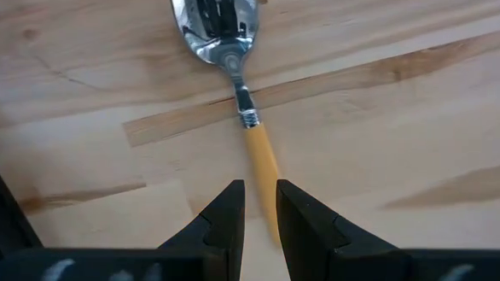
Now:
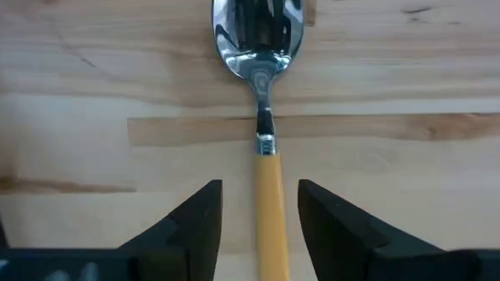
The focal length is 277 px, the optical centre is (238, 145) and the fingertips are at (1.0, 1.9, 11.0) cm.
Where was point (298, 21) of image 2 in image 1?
[249, 4]
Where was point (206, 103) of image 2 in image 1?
[189, 94]
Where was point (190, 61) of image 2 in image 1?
[166, 60]
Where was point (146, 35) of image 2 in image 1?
[122, 46]
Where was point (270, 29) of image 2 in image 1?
[229, 16]
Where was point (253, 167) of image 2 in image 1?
[244, 139]
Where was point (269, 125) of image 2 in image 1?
[248, 101]
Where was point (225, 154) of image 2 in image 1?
[217, 134]
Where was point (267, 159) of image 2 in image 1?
[254, 130]
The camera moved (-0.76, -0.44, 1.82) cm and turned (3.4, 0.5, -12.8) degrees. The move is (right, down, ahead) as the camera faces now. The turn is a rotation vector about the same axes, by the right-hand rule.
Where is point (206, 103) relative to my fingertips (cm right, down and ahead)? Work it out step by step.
In image 1: (189, 94)
Lens distortion: small
Corrected for the turn = (189, 94) rotated by (-3.4, -0.5, 12.8) degrees = (198, 101)
Parallax in x = 198 - 206 = -8 px, too small to triangulate
Depth ≈ 15.4 cm
Right of the camera = (x - centre x) * depth / focal length = (206 - 238) * 15.4 / 277 = -1.8 cm
Down from the camera = (y - centre y) * depth / focal length = (103 - 145) * 15.4 / 277 = -2.3 cm
From the fingertips = (right, down, depth) - fingertips = (-1.8, -2.3, 15.4) - (1.0, 1.9, 11.0) = (-2.8, -4.2, 4.4) cm
Between the fingers? no
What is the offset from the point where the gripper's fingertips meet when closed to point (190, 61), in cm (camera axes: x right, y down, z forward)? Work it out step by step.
In image 1: (166, 60)
Lens distortion: small
Corrected for the turn = (166, 60) rotated by (-3.4, -0.5, 12.8) degrees = (183, 64)
Parallax in x = 183 - 190 = -7 px, too small to triangulate
Depth ≈ 14.6 cm
Right of the camera = (x - centre x) * depth / focal length = (190 - 238) * 14.6 / 277 = -2.5 cm
Down from the camera = (y - centre y) * depth / focal length = (61 - 145) * 14.6 / 277 = -4.4 cm
From the fingertips = (right, down, depth) - fingertips = (-2.5, -4.4, 14.6) - (1.0, 1.9, 11.0) = (-3.5, -6.3, 3.6) cm
Between the fingers? no
